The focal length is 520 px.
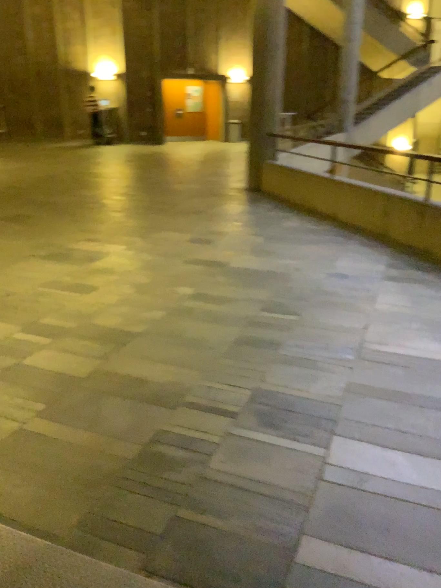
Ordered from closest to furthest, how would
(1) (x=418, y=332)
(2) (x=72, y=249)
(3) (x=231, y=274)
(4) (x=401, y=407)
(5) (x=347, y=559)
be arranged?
1. (5) (x=347, y=559)
2. (4) (x=401, y=407)
3. (1) (x=418, y=332)
4. (3) (x=231, y=274)
5. (2) (x=72, y=249)

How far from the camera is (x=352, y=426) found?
241cm

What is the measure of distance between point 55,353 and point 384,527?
201cm

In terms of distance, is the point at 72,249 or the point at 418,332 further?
the point at 72,249

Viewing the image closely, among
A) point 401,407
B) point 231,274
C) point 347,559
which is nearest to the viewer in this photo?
point 347,559

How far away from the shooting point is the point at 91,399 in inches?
102

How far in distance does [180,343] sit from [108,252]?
2.00 m

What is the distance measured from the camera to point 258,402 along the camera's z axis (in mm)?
2601

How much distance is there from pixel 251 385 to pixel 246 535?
1009 mm

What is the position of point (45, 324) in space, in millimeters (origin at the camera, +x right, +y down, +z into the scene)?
(-1151, 202, 3408)

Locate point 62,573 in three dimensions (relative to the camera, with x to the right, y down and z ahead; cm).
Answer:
(-50, 88, 164)

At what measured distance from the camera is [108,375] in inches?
111

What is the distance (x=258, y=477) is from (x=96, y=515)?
0.64m

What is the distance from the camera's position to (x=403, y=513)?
6.24 ft

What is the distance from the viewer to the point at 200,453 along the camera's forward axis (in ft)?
7.29

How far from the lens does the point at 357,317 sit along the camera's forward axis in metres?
3.59

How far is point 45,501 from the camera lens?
194cm

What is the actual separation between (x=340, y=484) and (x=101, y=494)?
3.06 feet

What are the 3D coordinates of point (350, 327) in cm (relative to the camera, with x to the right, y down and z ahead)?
(86, 22, 344)

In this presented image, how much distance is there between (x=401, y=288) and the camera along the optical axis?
13.6 ft

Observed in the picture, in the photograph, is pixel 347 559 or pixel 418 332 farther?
pixel 418 332

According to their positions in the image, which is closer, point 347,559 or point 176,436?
point 347,559

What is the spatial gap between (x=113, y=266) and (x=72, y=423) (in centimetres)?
228
